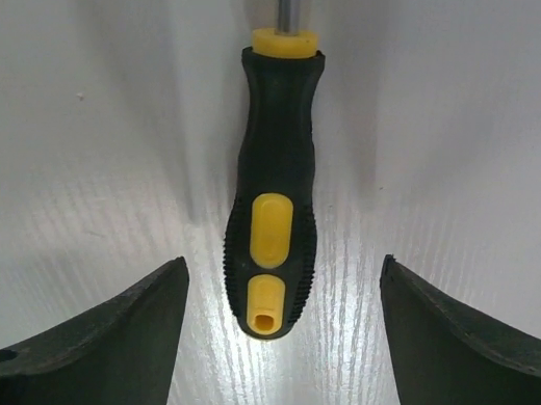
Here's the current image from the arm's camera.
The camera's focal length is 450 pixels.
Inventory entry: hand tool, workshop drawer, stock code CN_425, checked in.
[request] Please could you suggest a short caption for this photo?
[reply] Tool handle between two gripper fingers
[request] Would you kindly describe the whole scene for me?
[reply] A hand tool with a black and yellow handle lies on a pale, slightly shiny surface, with its metal shaft running out of view at the top. Two dark gripper fingers reach in from the lower left and lower right, on either side of the handle. Soft shadows and reflections fall across the surface.
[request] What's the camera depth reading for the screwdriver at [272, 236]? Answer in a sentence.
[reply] Its depth is about 5.2 inches.
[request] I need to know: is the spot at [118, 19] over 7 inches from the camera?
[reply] No.
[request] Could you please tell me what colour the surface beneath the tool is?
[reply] The surface is a pale greyish white.
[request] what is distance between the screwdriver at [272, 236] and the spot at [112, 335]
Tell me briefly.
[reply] Roughly 2.3 inches in a straight line.
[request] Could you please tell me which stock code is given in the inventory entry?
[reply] CN_425
